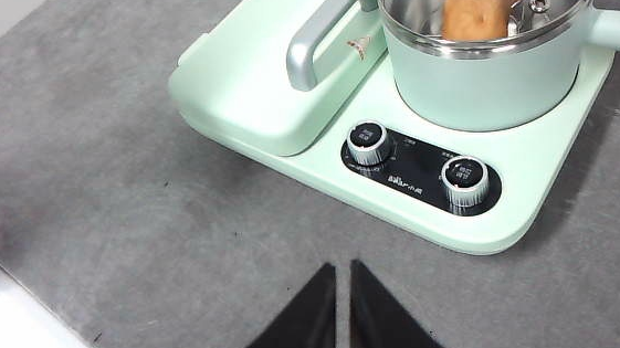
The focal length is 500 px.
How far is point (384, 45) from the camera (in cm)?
47.1
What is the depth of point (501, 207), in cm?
35.8
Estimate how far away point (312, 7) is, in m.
0.491
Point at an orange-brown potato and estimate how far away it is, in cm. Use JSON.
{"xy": [477, 1], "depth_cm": 37.0}
